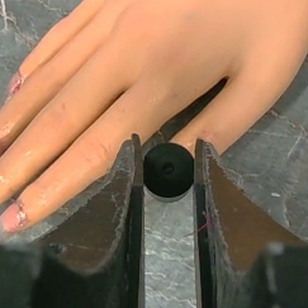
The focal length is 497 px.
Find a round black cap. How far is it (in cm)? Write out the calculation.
Location: (169, 169)
Endpoints: (168, 142), (168, 200)
Size in pixels = 200 − 142 = 58 px
Actual size ≈ 1.5 cm
Distance from the camera = focal length × actual size / size in pixels = 497 × 1.5 / 58 = 12.9 cm
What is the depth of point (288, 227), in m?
0.184
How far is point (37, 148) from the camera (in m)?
0.186
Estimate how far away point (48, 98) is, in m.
0.196
